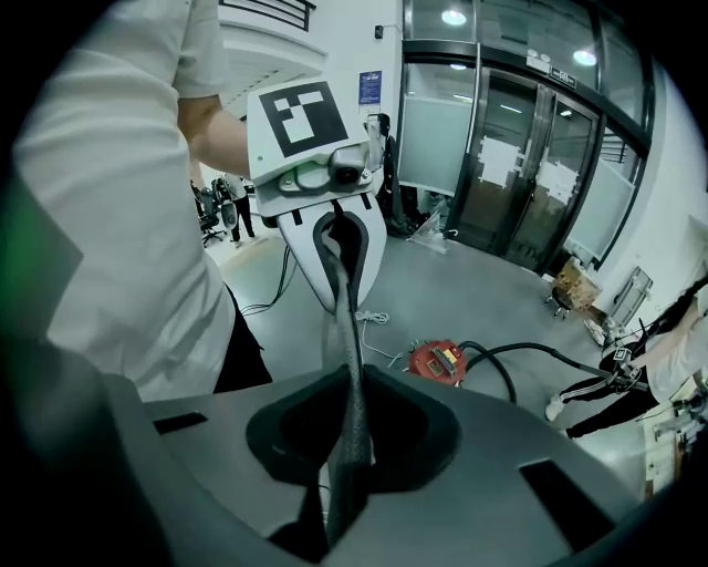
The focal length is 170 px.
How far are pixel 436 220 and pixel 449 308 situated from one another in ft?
3.95

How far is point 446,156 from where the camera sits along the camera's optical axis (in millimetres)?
1748

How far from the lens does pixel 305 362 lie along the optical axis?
1069 mm

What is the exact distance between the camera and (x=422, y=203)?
8.061 feet

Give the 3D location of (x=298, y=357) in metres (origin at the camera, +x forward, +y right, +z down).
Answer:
(1.095, -0.412, 0.520)

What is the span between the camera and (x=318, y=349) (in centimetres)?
114.3

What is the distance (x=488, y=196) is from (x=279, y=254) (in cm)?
291.9

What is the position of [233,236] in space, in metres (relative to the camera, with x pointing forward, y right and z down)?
(2.843, -2.443, -0.944)

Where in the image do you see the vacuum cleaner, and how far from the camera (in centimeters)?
[439,360], 62.2 centimeters

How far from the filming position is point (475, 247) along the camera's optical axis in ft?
7.40

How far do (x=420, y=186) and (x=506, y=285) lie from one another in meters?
1.78

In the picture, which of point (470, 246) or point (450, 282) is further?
point (470, 246)

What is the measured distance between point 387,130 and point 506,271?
2339 millimetres

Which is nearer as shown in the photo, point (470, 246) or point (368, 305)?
point (368, 305)

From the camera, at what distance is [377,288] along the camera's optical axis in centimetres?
161.0

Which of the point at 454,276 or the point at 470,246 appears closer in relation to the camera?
the point at 454,276

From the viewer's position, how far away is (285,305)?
1.44m

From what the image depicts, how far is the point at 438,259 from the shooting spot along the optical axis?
2.00 meters
